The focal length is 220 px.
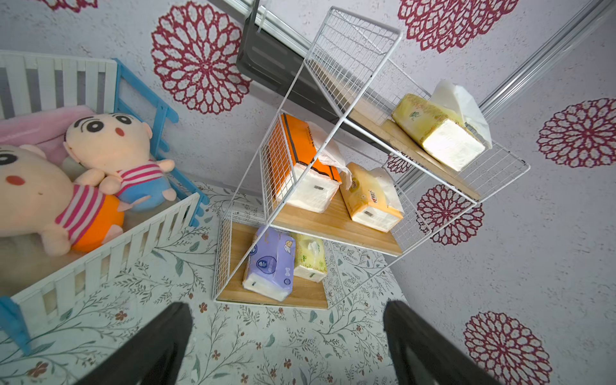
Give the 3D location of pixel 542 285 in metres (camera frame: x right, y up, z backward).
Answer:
(0.643, -0.228, -0.553)

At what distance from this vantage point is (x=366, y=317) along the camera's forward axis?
2.042ft

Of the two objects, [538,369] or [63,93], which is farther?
[538,369]

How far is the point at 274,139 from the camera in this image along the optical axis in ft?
1.293

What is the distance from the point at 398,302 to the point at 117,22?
0.585 meters

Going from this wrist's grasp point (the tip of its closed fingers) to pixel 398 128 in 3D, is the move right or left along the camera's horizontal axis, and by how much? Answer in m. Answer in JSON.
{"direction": "right", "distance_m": 0.177}

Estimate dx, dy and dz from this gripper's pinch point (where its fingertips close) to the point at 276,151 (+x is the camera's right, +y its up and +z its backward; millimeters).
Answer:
(-29, 112, -274)

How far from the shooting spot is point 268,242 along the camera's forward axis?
1.715ft

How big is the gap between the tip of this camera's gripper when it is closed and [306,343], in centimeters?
46.8

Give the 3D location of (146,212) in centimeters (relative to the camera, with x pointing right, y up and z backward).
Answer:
(-26.3, -3.7, -38.9)

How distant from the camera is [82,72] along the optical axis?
0.381m

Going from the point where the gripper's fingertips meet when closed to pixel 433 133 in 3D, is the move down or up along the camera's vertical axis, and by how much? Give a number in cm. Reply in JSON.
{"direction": "up", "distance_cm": 12.8}

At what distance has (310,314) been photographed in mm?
531

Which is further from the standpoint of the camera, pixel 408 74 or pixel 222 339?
pixel 408 74

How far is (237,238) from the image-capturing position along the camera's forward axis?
1.787ft

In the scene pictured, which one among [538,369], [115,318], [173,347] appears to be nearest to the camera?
[173,347]

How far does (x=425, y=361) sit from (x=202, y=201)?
47.1 centimetres

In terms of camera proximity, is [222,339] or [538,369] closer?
[222,339]

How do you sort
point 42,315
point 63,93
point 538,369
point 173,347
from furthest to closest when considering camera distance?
1. point 538,369
2. point 63,93
3. point 42,315
4. point 173,347

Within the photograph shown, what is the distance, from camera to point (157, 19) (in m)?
0.408

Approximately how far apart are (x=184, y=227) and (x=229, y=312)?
202 mm

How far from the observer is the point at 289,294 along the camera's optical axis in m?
0.473

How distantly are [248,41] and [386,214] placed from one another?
15.44 inches

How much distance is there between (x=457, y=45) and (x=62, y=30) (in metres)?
0.861

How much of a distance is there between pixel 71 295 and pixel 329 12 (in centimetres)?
53.9

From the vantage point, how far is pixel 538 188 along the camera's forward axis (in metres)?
0.595

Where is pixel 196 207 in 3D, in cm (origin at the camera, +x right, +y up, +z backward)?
(-21.3, -3.4, -47.6)
